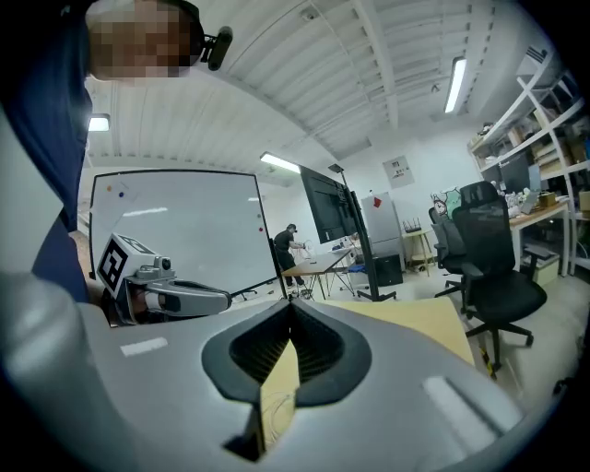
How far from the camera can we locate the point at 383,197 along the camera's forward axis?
214.9 centimetres

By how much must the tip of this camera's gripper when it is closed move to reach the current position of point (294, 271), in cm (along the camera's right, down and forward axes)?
(2.7, 40.4, 144.0)

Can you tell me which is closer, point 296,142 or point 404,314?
point 404,314

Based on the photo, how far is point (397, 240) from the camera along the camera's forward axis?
2.08m

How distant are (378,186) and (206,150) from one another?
10.876ft

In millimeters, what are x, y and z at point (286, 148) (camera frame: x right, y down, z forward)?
(-130, -1647, 2553)

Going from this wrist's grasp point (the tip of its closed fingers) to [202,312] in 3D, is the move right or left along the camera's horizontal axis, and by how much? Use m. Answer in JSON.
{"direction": "left", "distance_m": 0.100}

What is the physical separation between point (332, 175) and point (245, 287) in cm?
319.0

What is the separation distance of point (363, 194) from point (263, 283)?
8.991 feet

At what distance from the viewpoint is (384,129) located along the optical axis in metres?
2.19

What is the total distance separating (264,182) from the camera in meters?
3.49

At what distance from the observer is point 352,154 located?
9.287 ft

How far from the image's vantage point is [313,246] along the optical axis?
12.033 feet

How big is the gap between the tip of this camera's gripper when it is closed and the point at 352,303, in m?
0.61

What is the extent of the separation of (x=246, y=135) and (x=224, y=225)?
6.183 feet

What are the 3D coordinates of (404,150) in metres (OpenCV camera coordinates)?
(2.146, -1.552, 2.041)

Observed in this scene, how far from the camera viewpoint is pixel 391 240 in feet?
7.01

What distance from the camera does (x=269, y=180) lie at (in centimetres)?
357.3

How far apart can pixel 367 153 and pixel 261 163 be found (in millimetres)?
2350

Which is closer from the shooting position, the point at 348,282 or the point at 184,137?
the point at 184,137

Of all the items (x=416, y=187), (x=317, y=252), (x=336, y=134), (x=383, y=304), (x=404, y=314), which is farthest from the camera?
(x=317, y=252)

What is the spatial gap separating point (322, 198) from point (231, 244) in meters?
0.81

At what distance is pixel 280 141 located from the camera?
2.31 metres

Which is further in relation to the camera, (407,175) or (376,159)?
(376,159)

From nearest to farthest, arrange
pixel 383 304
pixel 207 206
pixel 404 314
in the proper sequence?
pixel 404 314 < pixel 383 304 < pixel 207 206

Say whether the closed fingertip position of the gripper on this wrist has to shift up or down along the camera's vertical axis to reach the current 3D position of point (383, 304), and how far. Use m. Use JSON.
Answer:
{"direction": "down", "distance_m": 0.250}

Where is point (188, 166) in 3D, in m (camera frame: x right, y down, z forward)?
(-1.899, -1.183, 2.063)
